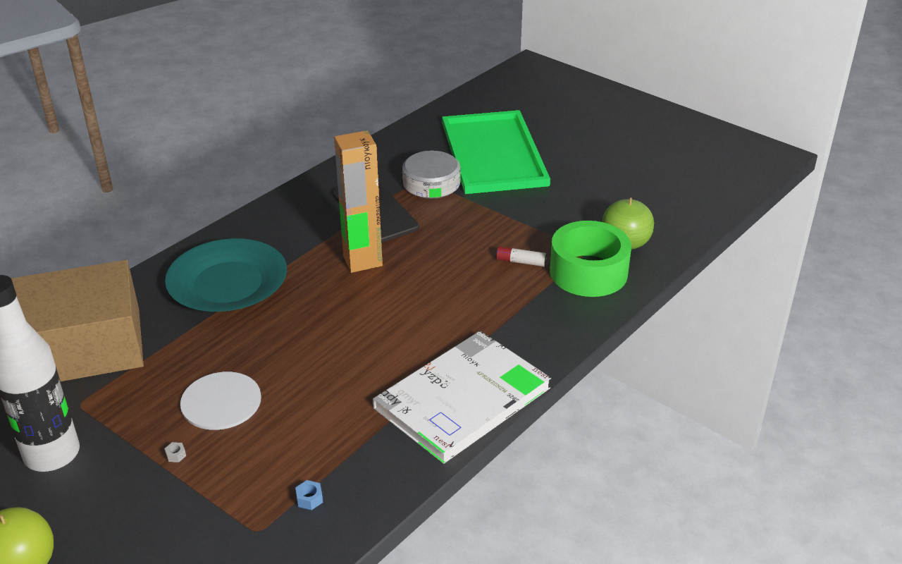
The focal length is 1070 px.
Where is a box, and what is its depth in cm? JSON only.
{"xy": [359, 200], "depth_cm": 136.0}
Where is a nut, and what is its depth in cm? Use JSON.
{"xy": [175, 455], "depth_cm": 115.3}
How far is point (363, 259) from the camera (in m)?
1.417
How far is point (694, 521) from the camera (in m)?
1.925
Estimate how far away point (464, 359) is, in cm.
126.4
